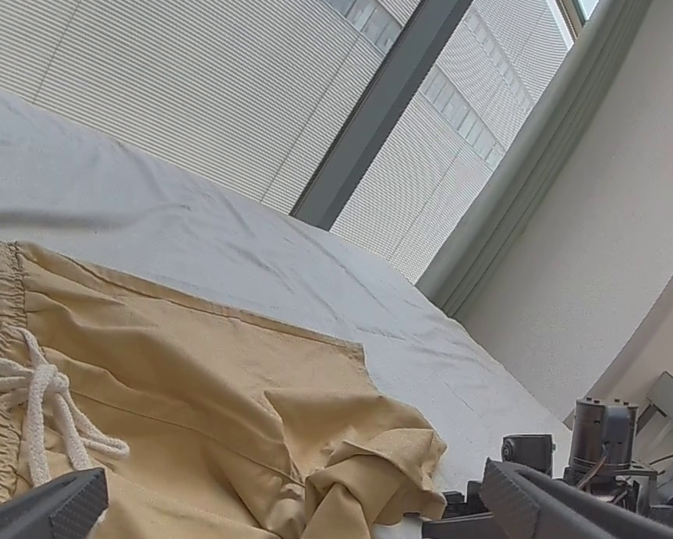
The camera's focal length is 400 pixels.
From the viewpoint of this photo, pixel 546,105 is 172.8 centimetres away.
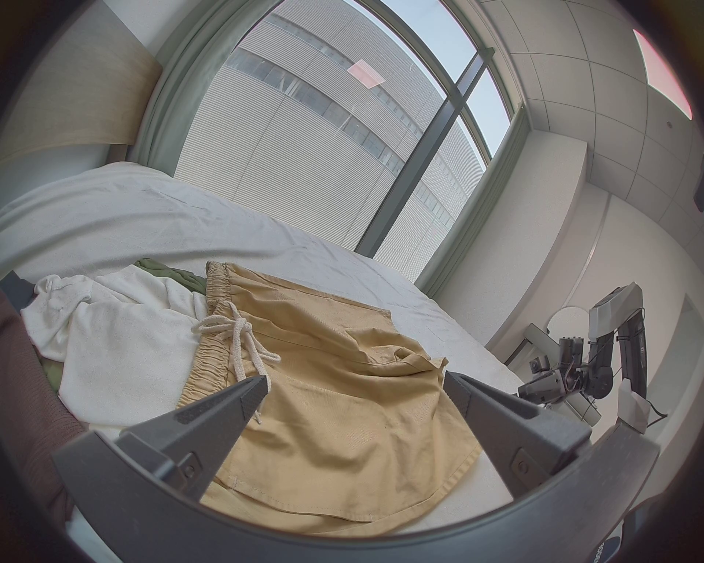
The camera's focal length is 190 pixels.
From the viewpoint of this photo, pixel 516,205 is 156.1 centimetres away.
